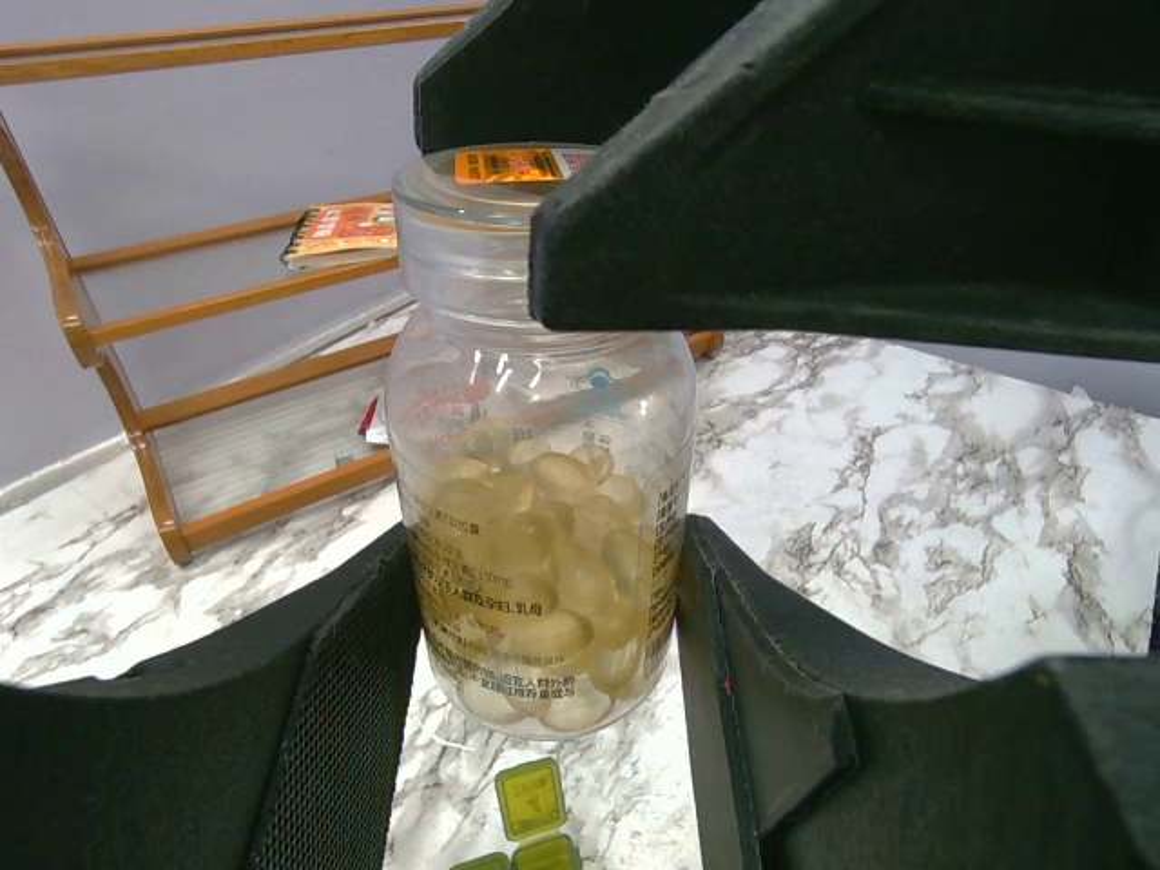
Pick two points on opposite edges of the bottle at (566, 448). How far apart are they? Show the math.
True size ≈ 4.6 cm
Endpoints: (389, 440), (692, 455)
Size in pixels = sqrt((692 - 389)^2 + (455 - 440)^2) = 303 px
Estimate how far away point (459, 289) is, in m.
0.09
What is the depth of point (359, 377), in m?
0.66
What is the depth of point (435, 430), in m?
0.10
